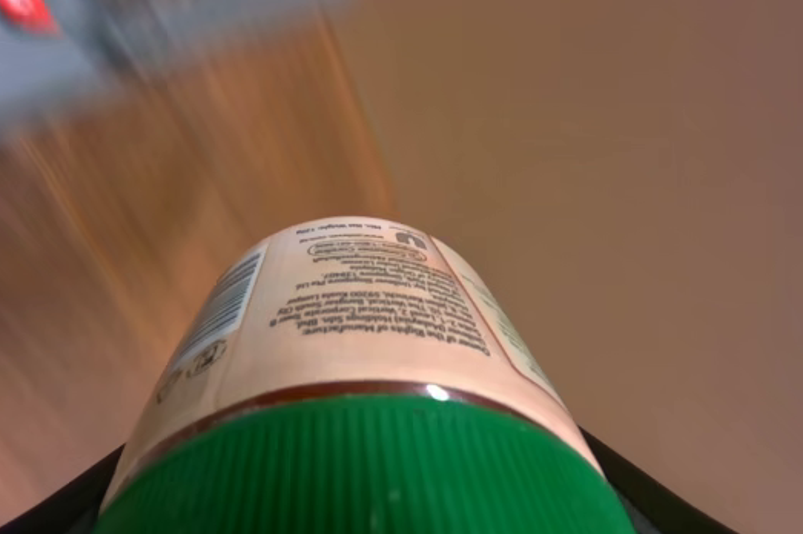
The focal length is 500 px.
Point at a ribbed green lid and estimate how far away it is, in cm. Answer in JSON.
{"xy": [361, 468], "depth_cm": 6.0}
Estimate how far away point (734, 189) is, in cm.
44.3
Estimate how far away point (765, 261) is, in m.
0.46
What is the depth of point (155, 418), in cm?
7.6
